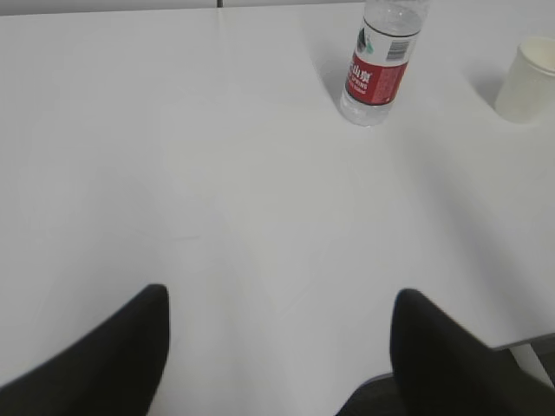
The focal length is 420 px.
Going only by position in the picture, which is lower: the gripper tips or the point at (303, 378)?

The point at (303, 378).

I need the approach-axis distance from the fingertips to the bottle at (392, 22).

About 317 mm.

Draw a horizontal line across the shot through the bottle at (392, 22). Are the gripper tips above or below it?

Below.

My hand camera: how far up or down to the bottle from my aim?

Up: 84 mm.

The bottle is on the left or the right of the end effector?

Right.

